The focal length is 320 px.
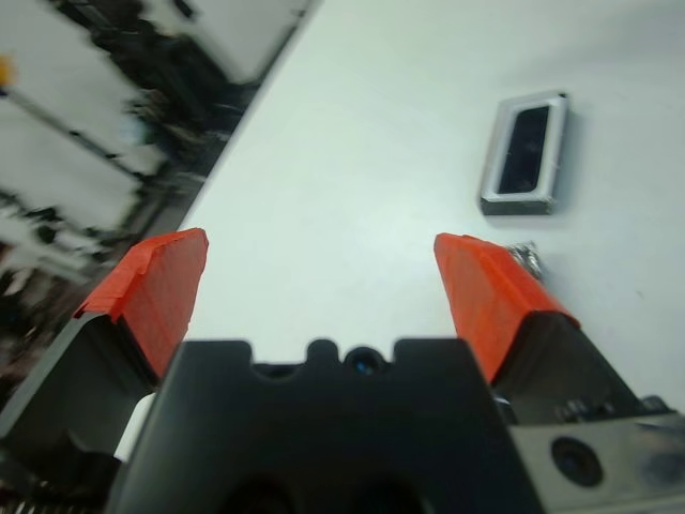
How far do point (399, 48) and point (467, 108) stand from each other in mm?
205

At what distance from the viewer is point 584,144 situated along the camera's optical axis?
0.252m

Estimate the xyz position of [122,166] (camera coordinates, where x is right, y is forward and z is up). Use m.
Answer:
(-1.860, 2.995, 0.951)

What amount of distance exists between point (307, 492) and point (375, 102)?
19.31 inches

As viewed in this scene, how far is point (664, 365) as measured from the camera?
171 millimetres

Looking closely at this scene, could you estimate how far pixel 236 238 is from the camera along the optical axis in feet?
1.676

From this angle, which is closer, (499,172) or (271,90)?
(499,172)

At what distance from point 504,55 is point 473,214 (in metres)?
0.205

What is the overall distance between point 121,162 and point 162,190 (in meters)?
0.443

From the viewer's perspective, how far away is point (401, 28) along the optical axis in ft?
1.620

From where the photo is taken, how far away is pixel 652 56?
248mm

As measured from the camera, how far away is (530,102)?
0.884 feet

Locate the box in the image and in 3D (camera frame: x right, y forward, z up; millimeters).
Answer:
[526, 149], at (162, 255, 95)

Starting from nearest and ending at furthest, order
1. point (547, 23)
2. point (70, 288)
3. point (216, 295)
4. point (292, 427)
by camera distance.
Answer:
point (292, 427) < point (547, 23) < point (216, 295) < point (70, 288)

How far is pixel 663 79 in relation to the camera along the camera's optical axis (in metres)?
0.236

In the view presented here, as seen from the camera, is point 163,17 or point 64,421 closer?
point 64,421

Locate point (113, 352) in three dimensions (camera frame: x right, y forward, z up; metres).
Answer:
(-0.050, 0.077, -0.020)

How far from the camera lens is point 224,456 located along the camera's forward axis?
4.3cm
